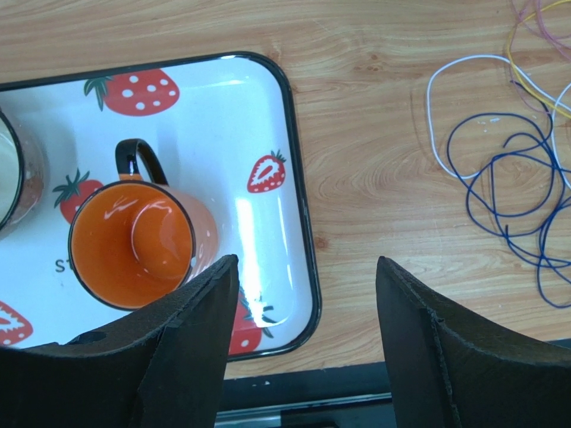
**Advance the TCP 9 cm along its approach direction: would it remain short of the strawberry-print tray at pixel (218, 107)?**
yes

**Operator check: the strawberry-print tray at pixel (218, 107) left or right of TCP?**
left

